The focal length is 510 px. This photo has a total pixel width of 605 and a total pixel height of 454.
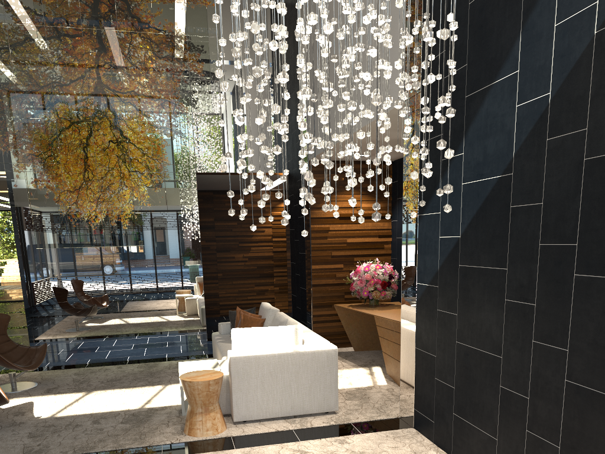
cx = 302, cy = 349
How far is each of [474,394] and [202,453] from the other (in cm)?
217

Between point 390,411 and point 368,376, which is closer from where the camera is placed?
point 390,411

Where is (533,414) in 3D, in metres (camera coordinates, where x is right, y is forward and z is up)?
(1.36, 2.99, -0.38)

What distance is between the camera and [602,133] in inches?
93.3

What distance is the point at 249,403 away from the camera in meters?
4.74

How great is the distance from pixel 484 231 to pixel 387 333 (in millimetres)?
2897

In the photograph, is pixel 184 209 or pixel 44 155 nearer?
pixel 44 155

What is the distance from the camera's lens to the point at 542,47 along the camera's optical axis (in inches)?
106

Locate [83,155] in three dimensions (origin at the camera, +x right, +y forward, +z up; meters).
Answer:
(-3.02, 7.02, 2.67)

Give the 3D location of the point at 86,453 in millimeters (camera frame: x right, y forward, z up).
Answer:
(-1792, 4228, -860)

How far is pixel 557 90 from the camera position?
262 cm

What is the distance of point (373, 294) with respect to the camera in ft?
22.6

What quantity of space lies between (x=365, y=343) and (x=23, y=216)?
5587 millimetres

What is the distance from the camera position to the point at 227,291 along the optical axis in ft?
38.3

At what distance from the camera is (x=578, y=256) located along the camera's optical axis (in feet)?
8.44

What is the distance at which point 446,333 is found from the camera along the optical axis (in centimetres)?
390

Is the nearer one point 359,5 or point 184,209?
point 359,5

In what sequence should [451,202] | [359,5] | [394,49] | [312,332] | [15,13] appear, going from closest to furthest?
[359,5] < [451,202] < [394,49] < [312,332] < [15,13]

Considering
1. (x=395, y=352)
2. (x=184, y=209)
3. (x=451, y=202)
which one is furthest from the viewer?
(x=184, y=209)

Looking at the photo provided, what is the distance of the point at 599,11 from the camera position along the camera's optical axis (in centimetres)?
234

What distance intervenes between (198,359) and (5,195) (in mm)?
3398

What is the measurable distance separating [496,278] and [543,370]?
0.69 meters

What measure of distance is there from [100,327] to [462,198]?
21.7 feet
